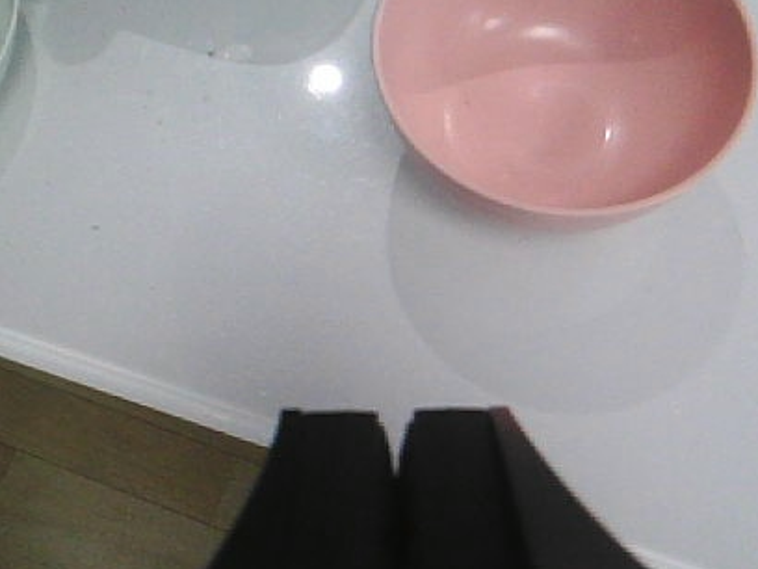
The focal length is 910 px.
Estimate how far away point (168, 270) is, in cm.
35.2
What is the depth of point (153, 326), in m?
0.343
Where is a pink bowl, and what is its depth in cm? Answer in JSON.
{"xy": [563, 56], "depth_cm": 38.1}
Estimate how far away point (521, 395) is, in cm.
33.3
